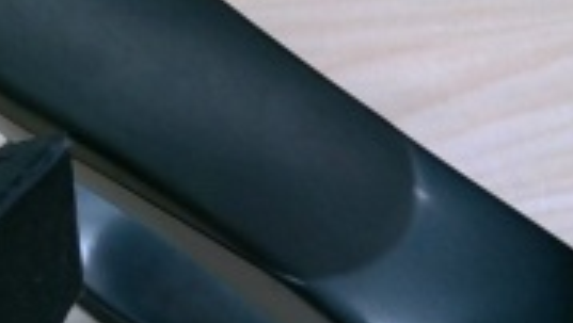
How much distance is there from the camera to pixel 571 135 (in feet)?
0.69

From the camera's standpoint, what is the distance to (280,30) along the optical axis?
221 millimetres

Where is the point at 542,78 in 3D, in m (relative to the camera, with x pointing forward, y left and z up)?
(0.218, -0.081, 0.026)

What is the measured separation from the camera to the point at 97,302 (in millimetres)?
173

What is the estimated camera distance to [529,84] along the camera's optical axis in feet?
0.71

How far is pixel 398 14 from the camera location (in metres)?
0.23

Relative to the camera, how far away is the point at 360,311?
0.09 m

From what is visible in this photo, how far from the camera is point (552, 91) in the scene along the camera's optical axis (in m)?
0.22

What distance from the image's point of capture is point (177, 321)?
170 mm

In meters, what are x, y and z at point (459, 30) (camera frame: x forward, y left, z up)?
(0.225, -0.056, 0.043)
